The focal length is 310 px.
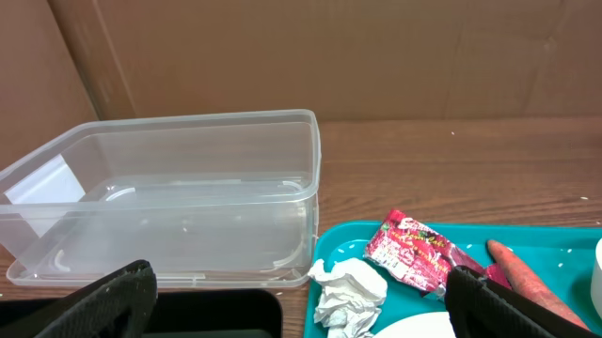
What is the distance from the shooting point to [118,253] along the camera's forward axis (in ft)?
0.953

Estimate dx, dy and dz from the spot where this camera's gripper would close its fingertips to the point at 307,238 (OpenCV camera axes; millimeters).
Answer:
(6, 27, 176)

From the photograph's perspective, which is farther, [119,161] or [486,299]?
[119,161]

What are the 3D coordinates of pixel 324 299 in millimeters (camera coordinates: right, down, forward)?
(18, 101, 239)

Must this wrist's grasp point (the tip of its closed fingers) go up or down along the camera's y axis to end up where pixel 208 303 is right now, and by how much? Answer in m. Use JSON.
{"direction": "down", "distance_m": 0.072}

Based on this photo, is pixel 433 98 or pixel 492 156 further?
pixel 433 98

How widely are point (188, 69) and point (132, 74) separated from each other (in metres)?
0.132

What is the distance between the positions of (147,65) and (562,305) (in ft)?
2.355

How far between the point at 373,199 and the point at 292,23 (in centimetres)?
34.9

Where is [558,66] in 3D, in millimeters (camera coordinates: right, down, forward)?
(447, -182, 527)

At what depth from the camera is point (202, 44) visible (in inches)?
22.83

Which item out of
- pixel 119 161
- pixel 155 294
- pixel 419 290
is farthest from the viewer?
pixel 119 161

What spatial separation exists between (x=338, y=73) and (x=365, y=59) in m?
0.055

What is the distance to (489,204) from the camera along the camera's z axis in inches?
14.67

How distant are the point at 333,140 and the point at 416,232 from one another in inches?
10.90

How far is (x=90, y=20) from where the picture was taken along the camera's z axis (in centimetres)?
58.9

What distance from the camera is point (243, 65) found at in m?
0.590

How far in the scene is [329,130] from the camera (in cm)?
57.9

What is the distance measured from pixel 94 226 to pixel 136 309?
235mm

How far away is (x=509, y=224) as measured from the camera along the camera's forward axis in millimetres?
340

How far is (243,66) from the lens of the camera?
59.1cm

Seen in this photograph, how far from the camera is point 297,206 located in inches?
9.53

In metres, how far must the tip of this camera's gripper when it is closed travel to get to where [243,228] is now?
0.172

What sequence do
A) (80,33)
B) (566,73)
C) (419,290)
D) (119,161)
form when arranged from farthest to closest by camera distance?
(80,33) > (566,73) > (119,161) > (419,290)

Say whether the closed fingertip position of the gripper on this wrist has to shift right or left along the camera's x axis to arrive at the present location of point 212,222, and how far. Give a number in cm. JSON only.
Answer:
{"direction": "left", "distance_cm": 7.5}

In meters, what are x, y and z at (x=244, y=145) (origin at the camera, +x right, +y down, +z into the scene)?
(-0.078, -0.034, 0.410)

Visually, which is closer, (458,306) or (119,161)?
(458,306)
